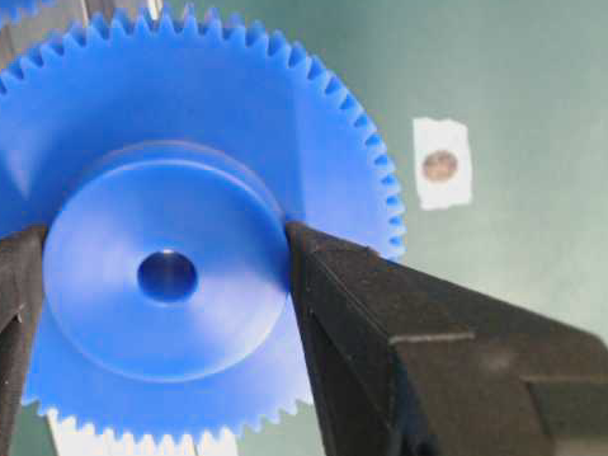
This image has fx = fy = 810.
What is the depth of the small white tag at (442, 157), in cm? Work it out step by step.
True size ≈ 3.1 cm
Endpoints: (442, 120), (442, 208)
Apparent size = 208 - 120 = 88 px
Distance from the camera = focal length × true size / apparent size = 810 × 3.1 / 88 = 28.5 cm
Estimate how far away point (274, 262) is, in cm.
15.6
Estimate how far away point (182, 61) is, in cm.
15.8
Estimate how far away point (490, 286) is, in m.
0.288
